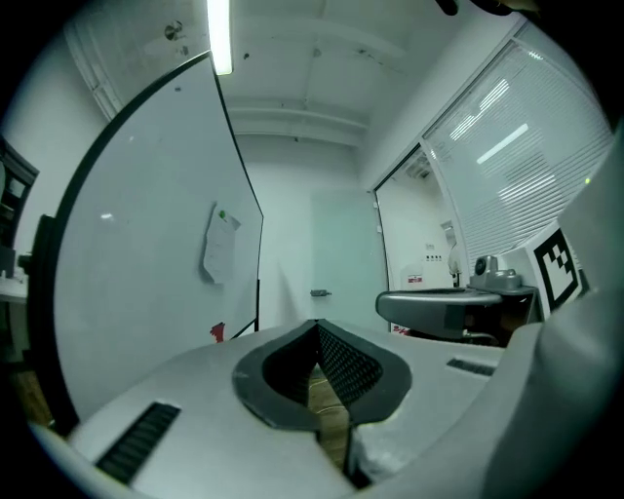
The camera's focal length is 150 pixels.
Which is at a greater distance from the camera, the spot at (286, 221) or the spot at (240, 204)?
The spot at (286, 221).
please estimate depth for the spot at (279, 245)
1.77 meters.
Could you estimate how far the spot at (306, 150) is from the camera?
2.27 meters.
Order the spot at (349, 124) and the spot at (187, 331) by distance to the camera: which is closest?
The spot at (187, 331).
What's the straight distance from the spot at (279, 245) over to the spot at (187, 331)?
1.49 meters.
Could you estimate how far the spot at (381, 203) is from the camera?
1.84 meters.
